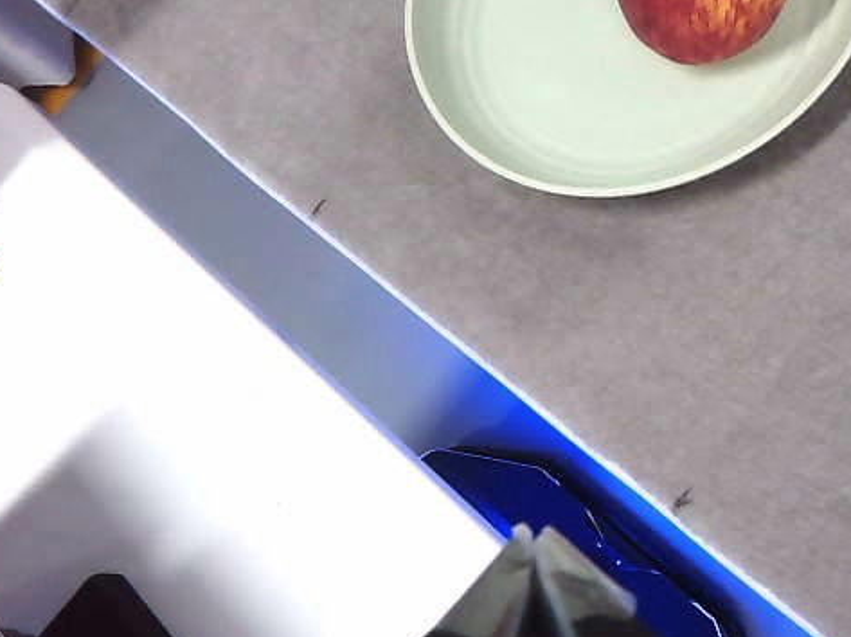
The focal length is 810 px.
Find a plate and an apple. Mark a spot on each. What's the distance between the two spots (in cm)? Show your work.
Plate: pixel (558, 78), depth ≈ 36.5 cm
Apple: pixel (702, 6), depth ≈ 29.7 cm
Gap in the image plane ≈ 5.1 cm
Depth gap = 36.5 − 29.7 = 6.8 cm
Distance = √(gap in the image plane² + depth gap²) = √(5.1² + 6.8²) = 8.5 cm
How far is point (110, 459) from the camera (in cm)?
39.1
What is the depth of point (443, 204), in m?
0.37
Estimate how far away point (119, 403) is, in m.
0.40
